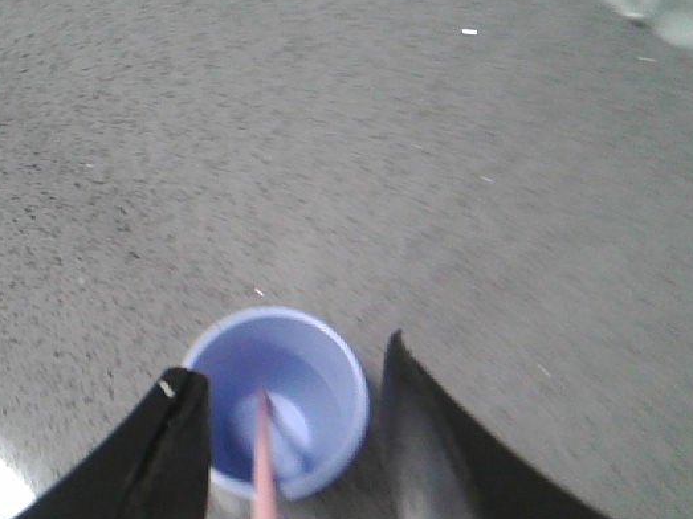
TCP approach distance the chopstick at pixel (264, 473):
3.4 inches
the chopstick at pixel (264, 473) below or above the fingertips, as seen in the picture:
Below
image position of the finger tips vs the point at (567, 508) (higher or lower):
Higher
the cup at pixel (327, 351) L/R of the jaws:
Right
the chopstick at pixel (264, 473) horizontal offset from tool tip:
0.4 inches to the left
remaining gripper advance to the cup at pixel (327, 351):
6.0 inches
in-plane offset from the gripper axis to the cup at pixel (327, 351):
0.7 inches to the right, then 3.1 inches down
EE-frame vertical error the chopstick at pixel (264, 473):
3.5 inches down
